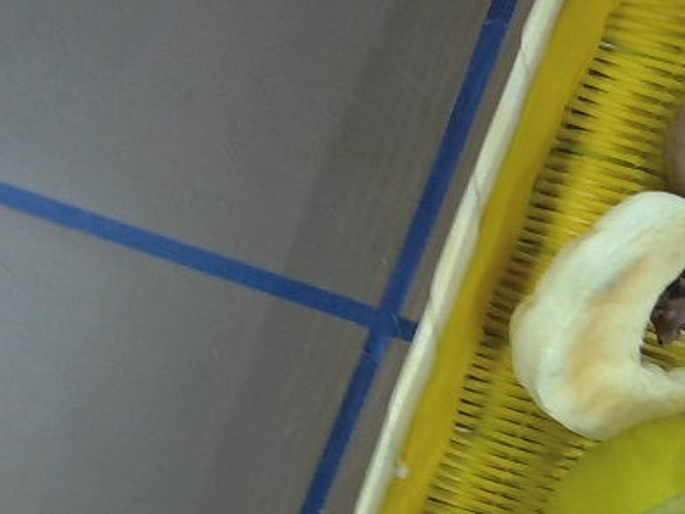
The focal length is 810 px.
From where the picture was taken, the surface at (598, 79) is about 33.7cm away.
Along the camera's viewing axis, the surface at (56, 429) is 36.9cm out.
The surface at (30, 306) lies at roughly 35.9cm from the camera.
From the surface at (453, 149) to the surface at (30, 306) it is 19.9cm.
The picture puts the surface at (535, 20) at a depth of 28.5cm.
